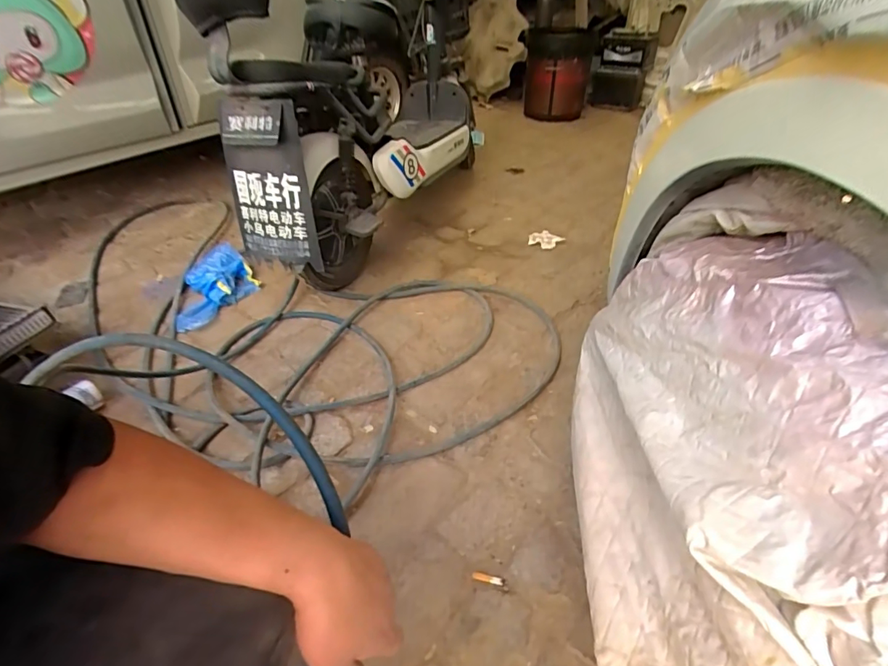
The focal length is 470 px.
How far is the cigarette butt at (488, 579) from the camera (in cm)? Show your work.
Edges: (471, 574), (505, 583)
Real size ≈ 5.6 cm
Size in pixels = √((505 - 471)² + (583 - 574)²) = 35 px
Depth = focal length × real size / size in pixels = 470 × 5.6 / 35 = 75.2 cm
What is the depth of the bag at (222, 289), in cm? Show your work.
Edges: (176, 329), (255, 276)
Real size ≈ 26.7 cm
Size in pixels = √((255 - 176)² + (329 - 276)²) = 95 px
Depth = focal length × real size / size in pixels = 470 × 26.7 / 95 = 132.1 cm
